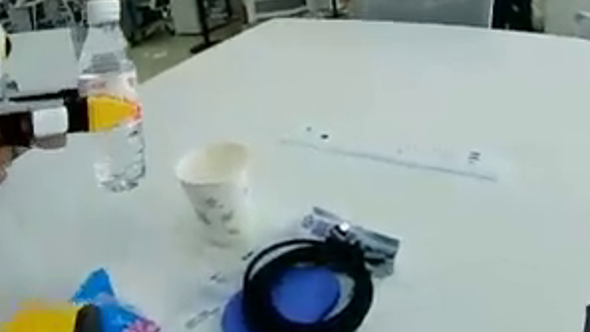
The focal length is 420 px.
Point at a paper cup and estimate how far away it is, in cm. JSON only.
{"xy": [213, 189], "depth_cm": 36.1}
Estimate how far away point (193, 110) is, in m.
0.71
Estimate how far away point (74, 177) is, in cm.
54.4
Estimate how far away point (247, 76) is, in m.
0.83
